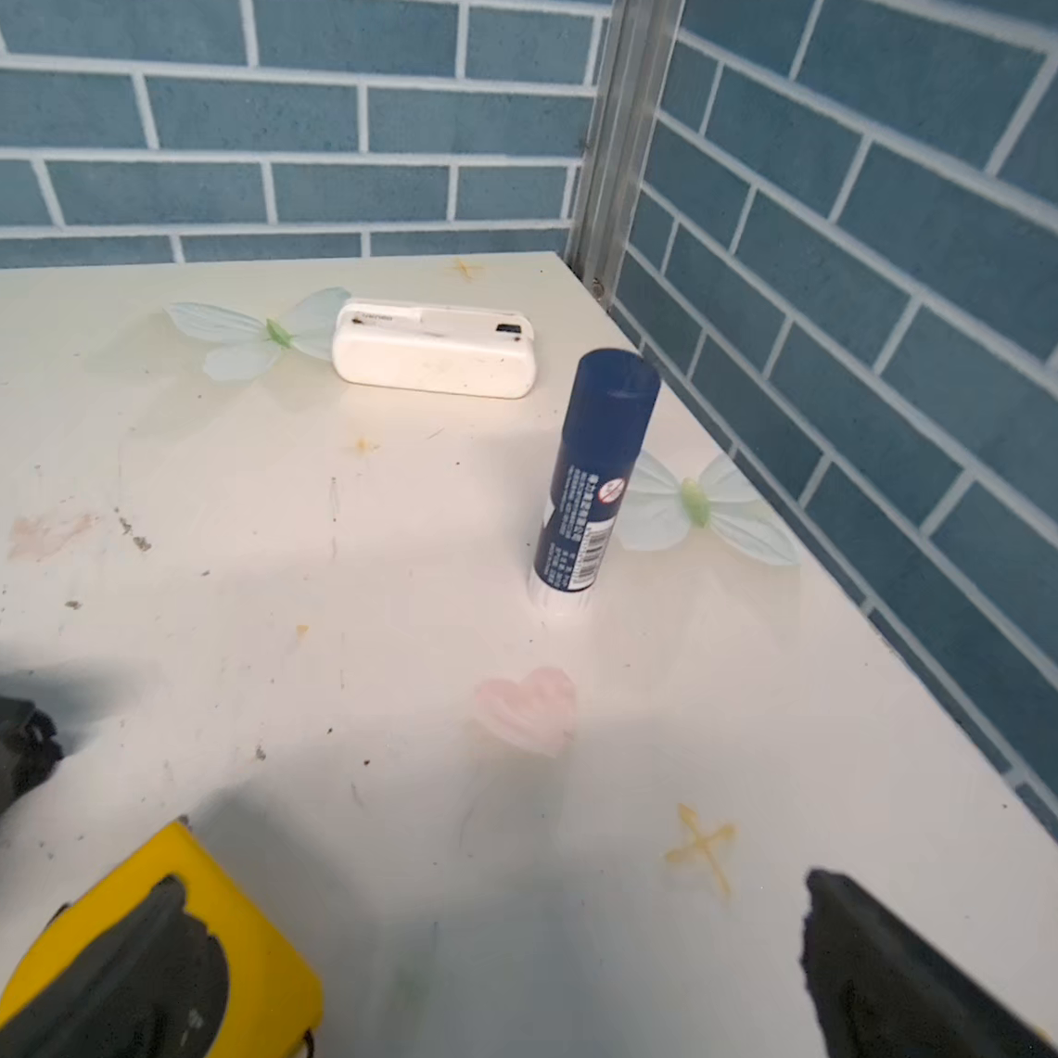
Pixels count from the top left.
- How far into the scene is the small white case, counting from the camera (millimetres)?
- around 320 mm
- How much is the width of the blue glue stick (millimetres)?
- around 24 mm
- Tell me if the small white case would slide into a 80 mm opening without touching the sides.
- yep
